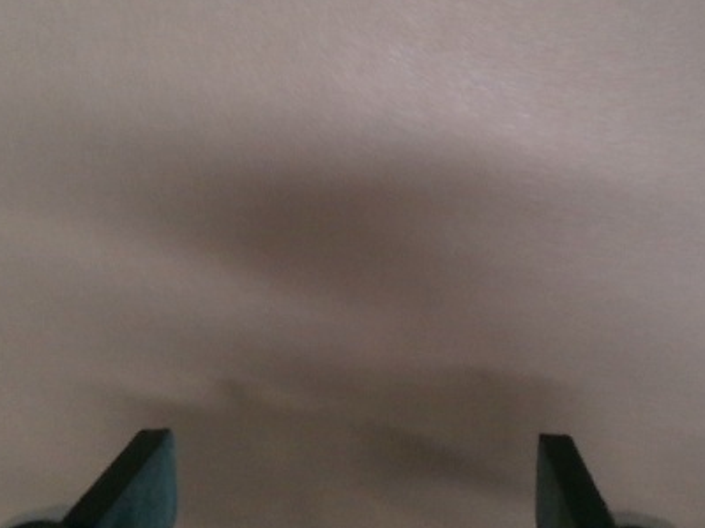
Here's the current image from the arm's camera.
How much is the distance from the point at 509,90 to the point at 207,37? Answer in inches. roughly 3.3 inches
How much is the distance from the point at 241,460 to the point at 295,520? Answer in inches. roughly 0.9 inches
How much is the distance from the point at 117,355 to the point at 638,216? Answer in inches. roughly 6.1 inches
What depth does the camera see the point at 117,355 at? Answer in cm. Depth: 20.7 centimetres.
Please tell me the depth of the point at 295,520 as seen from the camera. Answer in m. 0.209 metres, roughly.
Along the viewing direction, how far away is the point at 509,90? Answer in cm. Roughly 18.2 centimetres from the viewpoint.
